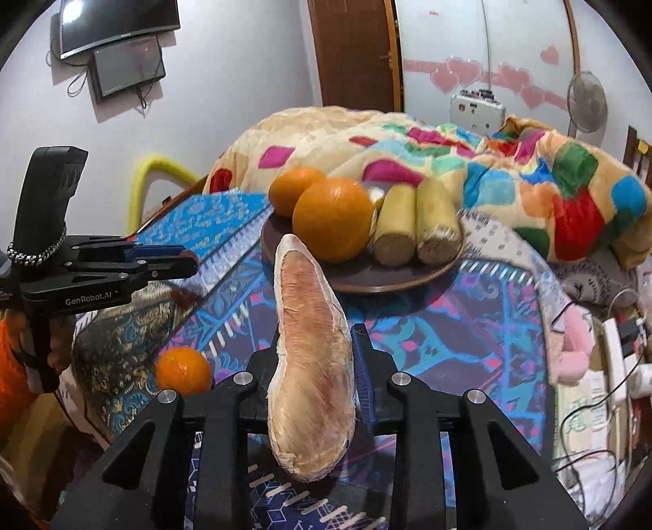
Comparing the spot at [128, 297] and the spot at [153, 107], the more distant object is the spot at [153, 107].
Looking through the camera, the spot at [424, 85] is about 139.5 centimeters away.
The distance between the camera and the spot at [183, 288] comes out to 22.1 centimeters.
Between the spot at [327, 284] and the spot at [450, 266], the more distant from the lens is the spot at [450, 266].
The distance separating the spot at [327, 284] and the spot at [342, 239] is roughly 7.2 centimeters.
